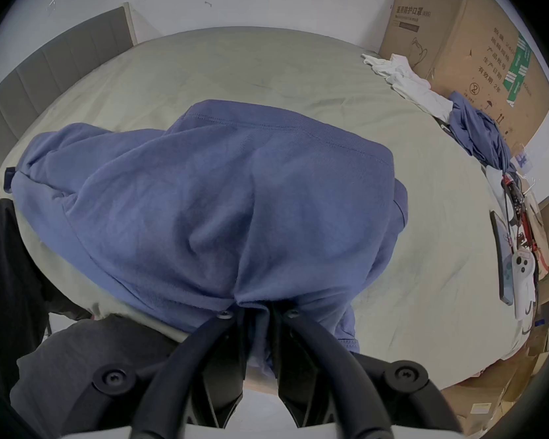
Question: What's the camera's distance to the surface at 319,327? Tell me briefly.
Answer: Looking through the camera, the surface at 319,327 is about 0.073 metres away.

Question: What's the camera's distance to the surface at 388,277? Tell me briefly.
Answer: Looking through the camera, the surface at 388,277 is about 0.121 metres away.

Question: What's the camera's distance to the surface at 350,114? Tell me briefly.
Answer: Looking through the camera, the surface at 350,114 is about 0.208 metres away.

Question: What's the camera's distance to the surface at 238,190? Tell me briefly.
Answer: Looking through the camera, the surface at 238,190 is about 0.121 metres away.

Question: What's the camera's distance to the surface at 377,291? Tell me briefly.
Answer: Looking through the camera, the surface at 377,291 is about 0.116 metres away.

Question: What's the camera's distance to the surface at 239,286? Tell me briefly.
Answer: Looking through the camera, the surface at 239,286 is about 0.102 metres away.

